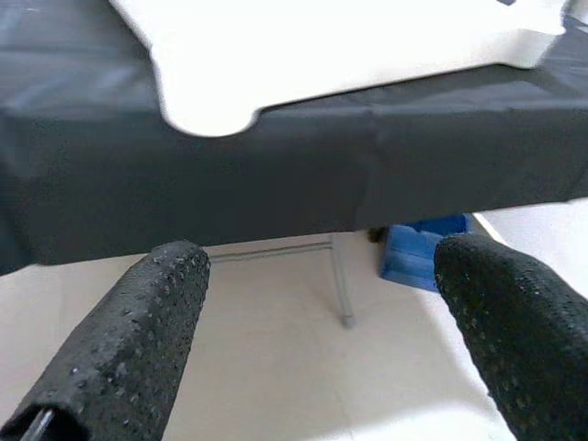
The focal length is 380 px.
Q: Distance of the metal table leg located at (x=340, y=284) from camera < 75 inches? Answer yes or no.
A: Yes
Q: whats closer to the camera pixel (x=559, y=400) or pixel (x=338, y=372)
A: Looks like pixel (x=559, y=400).
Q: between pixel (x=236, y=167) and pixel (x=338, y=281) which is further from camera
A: Farther: pixel (x=338, y=281)
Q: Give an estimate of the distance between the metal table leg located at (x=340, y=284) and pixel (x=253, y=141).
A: Straight line: 29 inches.
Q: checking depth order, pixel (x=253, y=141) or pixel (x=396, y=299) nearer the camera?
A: Pixel (x=253, y=141) is closer to the camera.
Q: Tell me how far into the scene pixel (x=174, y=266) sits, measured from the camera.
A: It's about 3 inches away.
